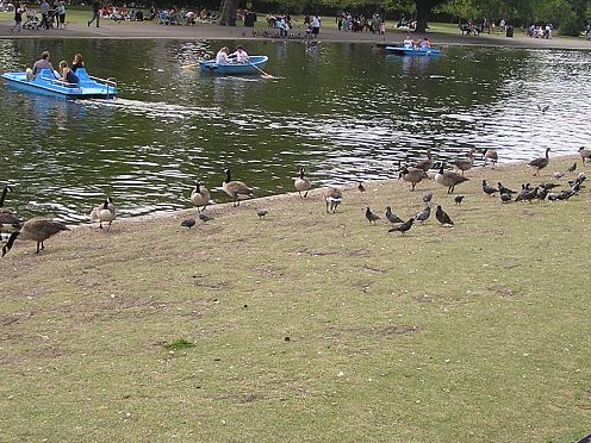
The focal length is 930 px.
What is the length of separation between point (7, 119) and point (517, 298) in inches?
841

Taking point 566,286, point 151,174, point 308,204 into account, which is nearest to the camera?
point 566,286

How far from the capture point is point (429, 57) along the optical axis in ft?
220

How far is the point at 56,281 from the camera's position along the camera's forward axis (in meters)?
12.5

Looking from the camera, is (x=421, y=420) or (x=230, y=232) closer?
(x=421, y=420)

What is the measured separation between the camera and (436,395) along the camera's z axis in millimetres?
7804

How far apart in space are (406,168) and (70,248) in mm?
9953

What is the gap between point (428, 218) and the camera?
52.5ft

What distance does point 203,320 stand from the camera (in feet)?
33.3

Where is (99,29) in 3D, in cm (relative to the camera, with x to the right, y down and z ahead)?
(-1437, -1411, 6775)

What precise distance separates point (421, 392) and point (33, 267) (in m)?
7.65

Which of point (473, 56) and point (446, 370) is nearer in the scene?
point (446, 370)

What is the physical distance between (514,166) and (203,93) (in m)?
15.6

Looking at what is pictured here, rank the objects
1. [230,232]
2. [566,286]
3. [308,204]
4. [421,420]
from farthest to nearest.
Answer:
[308,204] → [230,232] → [566,286] → [421,420]

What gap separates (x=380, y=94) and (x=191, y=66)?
973cm

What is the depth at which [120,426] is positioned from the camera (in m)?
7.24

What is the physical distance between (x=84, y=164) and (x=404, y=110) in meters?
17.4

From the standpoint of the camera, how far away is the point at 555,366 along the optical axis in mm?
8590

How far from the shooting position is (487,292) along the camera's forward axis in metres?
10.9

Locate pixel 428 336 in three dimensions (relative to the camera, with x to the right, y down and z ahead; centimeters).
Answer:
(131, 113, 925)

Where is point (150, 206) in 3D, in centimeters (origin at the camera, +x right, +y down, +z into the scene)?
(-302, -31, 1937)

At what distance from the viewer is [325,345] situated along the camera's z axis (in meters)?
9.03

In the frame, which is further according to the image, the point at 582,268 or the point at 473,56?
the point at 473,56
